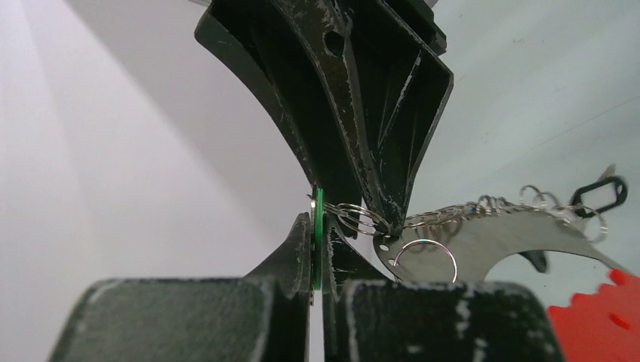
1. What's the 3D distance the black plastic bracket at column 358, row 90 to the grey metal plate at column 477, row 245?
9.1 cm
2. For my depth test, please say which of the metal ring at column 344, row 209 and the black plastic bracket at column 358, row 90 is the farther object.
the metal ring
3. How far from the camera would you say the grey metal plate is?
15.0 cm
